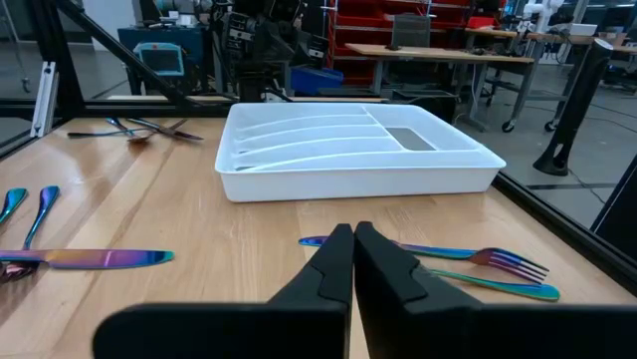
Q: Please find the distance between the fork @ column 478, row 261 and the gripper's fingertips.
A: 27.9 cm
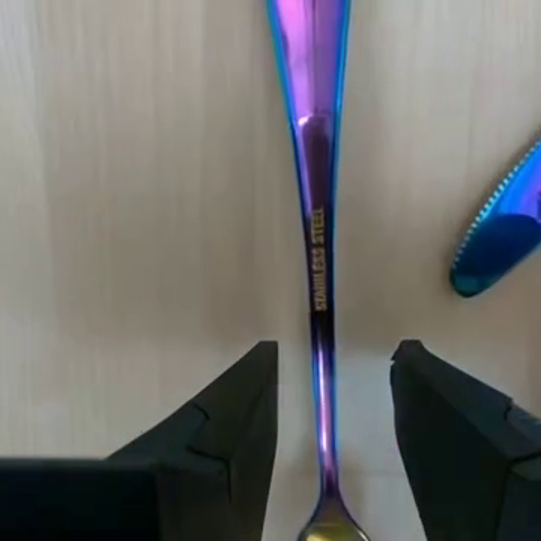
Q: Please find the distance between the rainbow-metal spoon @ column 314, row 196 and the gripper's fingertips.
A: 3.5 cm
